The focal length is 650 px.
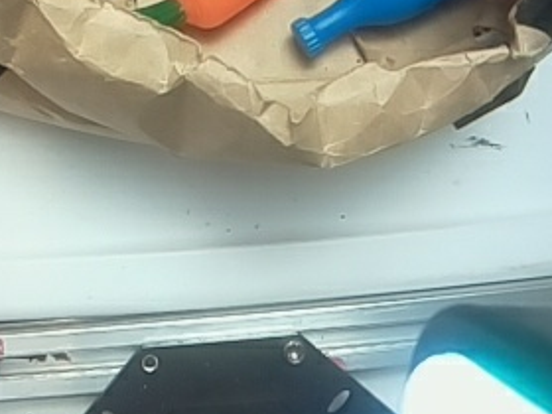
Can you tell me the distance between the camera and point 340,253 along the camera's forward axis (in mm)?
300

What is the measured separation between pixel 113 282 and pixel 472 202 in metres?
0.164

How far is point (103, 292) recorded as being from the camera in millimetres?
283

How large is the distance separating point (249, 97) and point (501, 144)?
0.560 feet

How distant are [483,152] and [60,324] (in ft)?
0.670

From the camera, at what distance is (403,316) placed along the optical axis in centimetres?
30.8

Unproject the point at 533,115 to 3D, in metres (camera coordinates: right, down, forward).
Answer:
(0.117, -0.042, 0.315)

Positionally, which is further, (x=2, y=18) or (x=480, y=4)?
(x=480, y=4)

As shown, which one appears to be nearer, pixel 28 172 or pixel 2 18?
pixel 2 18

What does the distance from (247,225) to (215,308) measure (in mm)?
39

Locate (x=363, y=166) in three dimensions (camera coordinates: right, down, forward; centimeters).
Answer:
(3.9, -1.8, 30.0)

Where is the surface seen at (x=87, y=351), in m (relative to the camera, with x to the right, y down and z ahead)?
(-0.081, 0.064, 0.281)

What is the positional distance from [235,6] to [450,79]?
110mm

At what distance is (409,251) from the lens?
306 mm

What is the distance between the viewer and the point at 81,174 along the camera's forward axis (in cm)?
27.9

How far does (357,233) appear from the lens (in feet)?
0.989

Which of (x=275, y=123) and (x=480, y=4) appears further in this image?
(x=480, y=4)

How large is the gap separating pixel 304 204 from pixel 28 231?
0.123 meters

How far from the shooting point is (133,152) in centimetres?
28.2

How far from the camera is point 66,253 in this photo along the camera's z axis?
279mm

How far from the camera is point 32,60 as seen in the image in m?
0.174
